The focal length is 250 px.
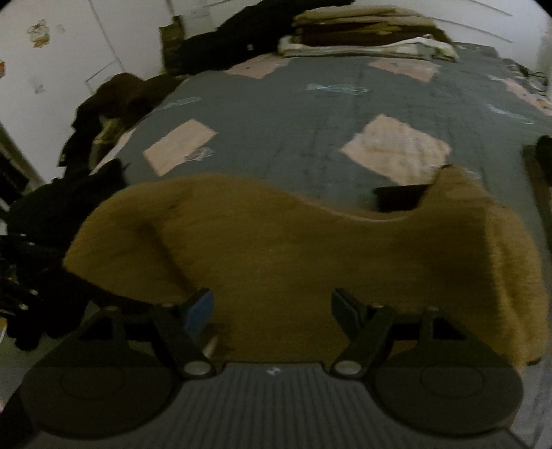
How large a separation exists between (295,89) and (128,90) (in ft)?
2.299

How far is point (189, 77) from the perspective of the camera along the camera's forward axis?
1046 mm

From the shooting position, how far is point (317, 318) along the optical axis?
25.8 cm

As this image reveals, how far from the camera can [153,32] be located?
1321mm

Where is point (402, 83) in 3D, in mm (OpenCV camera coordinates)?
(377, -427, 580)

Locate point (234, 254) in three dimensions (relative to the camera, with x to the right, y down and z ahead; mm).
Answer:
(-38, 22, 253)

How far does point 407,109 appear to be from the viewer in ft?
1.638

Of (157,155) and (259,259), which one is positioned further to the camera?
(157,155)

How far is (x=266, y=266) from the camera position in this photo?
27.4cm

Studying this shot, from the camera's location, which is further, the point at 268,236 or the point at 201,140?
the point at 201,140

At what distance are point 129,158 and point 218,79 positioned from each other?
1.553 ft

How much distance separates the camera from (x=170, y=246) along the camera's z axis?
222mm

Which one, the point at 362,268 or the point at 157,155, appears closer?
the point at 362,268

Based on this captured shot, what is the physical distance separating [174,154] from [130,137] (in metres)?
0.327

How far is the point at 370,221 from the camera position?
306 mm

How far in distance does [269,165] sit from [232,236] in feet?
0.852

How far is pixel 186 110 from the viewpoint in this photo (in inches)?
29.11
